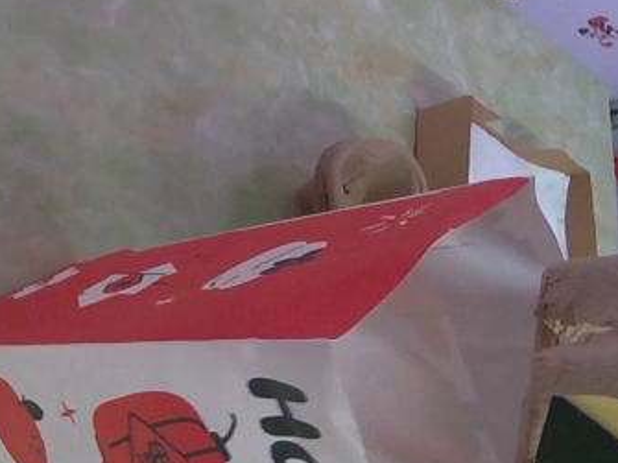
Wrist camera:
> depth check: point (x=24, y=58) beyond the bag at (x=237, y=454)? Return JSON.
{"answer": true}
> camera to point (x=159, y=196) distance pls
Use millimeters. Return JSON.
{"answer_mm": 451}
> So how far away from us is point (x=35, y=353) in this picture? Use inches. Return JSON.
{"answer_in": 8.7}
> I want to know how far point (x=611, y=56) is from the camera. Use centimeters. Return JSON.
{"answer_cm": 92.0}
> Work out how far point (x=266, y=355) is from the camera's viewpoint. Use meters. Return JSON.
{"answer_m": 0.151}
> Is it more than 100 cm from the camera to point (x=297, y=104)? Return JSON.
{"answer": false}
